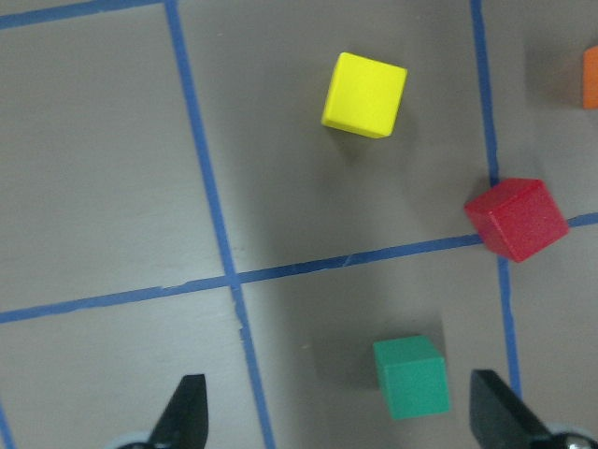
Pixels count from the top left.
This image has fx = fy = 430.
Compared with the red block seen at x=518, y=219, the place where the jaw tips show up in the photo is lower.
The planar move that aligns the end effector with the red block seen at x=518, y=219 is 15.2cm to the right and 4.3cm up.
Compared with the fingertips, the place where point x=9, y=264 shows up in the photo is higher.
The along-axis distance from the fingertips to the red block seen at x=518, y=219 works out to 17.9cm.
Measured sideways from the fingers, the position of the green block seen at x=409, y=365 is 7.3cm to the right.
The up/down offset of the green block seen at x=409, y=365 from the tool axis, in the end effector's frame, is 7.4cm down.
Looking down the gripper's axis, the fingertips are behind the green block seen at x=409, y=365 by 18.0cm.
